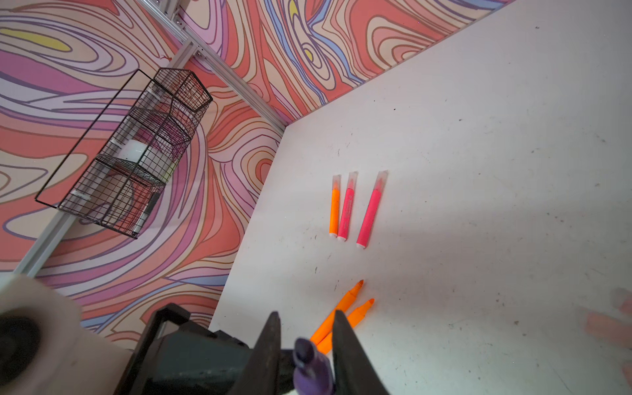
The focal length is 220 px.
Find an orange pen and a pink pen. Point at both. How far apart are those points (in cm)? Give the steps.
Orange pen: at (350, 297), depth ~ 33.1 cm
Pink pen: at (372, 210), depth ~ 37.9 cm
Offset in the image plane ~ 12.7 cm
Depth offset = 37.9 - 33.1 = 4.8 cm
Straight-line distance = sqrt(offset in the image plane**2 + depth offset**2) = sqrt(12.7**2 + 4.8**2) = 13.6 cm
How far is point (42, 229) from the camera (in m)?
0.44
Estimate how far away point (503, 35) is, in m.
0.37
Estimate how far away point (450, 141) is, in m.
0.35
